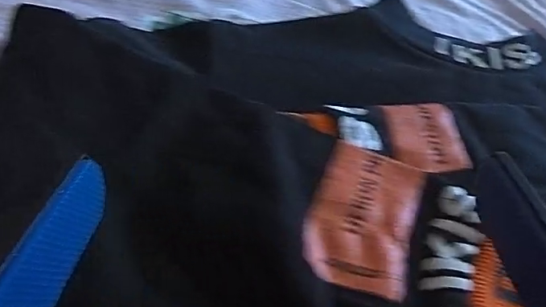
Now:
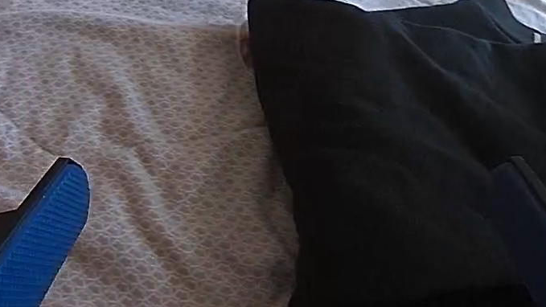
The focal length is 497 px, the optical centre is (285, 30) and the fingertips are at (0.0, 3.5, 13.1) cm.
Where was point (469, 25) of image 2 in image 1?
[359, 32]
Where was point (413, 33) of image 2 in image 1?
[306, 43]
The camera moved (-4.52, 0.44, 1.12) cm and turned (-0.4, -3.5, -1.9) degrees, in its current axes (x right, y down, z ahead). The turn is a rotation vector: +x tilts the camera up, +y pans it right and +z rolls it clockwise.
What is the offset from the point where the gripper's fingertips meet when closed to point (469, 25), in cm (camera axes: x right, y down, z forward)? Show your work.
Match in image 1: (359, 32)
Lens distortion: too large to triangulate
Depth ≈ 27.8 cm
Right of the camera ≈ 10.8 cm
Down from the camera ≈ -0.3 cm
Offset = (right, down, depth) - fingertips = (10.8, -0.3, 27.8) - (0.0, 3.5, 13.1) = (10.8, -3.8, 14.7) cm
Between the fingers? no
